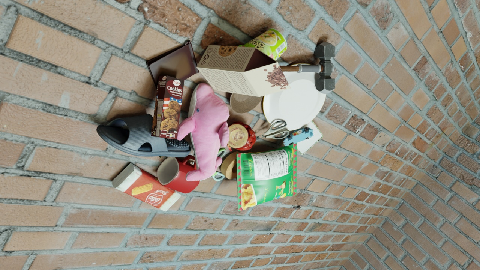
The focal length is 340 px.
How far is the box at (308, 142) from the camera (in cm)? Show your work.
Edges: (297, 147), (318, 128)
Real span ≈ 10.4 cm
Span in pixels = √((318 - 297)² + (147 - 128)²) = 28 px
Distance from the camera = focal length · real span / span in pixels = 340 · 10.4 / 28 = 126.3 cm
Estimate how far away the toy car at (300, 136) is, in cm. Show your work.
Edges: (283, 141), (313, 132)
Real span ≈ 10.5 cm
Span in pixels = √((313 - 283)² + (141 - 132)²) = 31 px
Distance from the camera = focal length · real span / span in pixels = 340 · 10.5 / 31 = 115.2 cm
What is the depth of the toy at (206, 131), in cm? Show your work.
Edges: (216, 94), (187, 181)
Real span ≈ 24.0 cm
Span in pixels = √((216 - 187)² + (181 - 94)²) = 92 px
Distance from the camera = focal length · real span / span in pixels = 340 · 24.0 / 92 = 88.7 cm
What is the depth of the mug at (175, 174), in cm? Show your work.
Edges: (158, 181), (199, 181)
Real span ≈ 11.9 cm
Span in pixels = 199 - 158 = 41 px
Distance from the camera = focal length · real span / span in pixels = 340 · 11.9 / 41 = 98.7 cm
